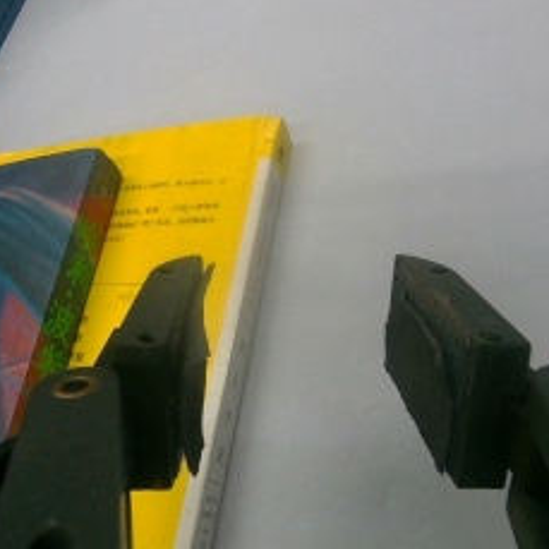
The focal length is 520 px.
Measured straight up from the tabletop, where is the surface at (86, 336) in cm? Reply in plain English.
It's 1.7 cm up.
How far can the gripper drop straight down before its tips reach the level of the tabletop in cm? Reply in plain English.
The tips are 4.7 cm up.
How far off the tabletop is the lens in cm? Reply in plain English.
The camera is at 14.1 cm.
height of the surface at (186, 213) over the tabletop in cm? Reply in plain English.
It's 1.6 cm up.
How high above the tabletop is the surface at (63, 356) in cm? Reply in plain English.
It's 2.1 cm up.
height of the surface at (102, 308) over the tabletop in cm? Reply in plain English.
It's 1.7 cm up.
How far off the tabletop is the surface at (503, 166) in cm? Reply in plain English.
It's 0.0 cm up.
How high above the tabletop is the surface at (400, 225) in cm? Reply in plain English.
Its height is 0.0 cm.
